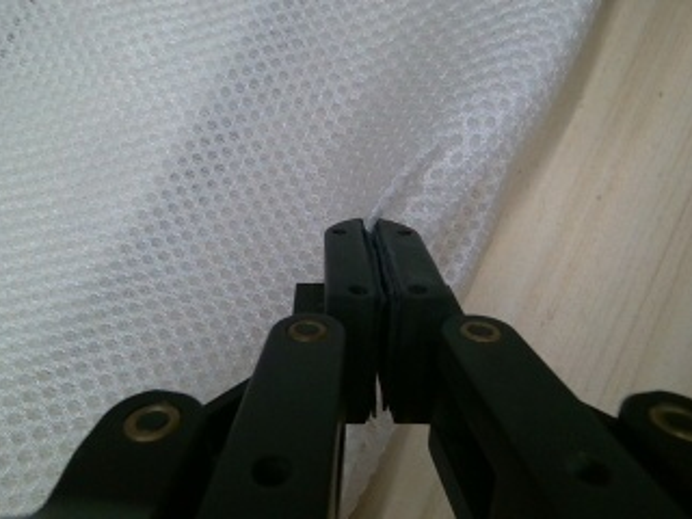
Give me the range from the camera to the spot at [511, 191]. I need it in m. Answer in a sentence.
Along the camera's viewing axis, the spot at [511, 191] is 0.127 m out.

How far away from the viewer does the spot at [243, 91] sit in m? Tell me briefly.
The spot at [243, 91] sits 0.122 m from the camera.

Find the distance between the spot at [675, 91] and the camera. I need it in m. Answer in a sentence.
The distance from the camera to the spot at [675, 91] is 0.131 m.

What's the depth of the spot at [59, 429] in this frame in m? Answer in a sentence.
Measured from the camera, the spot at [59, 429] is 0.106 m away.

i need the depth for the spot at [362, 87]
I need it in m. Answer in a sentence.
The photo places the spot at [362, 87] at a depth of 0.122 m.

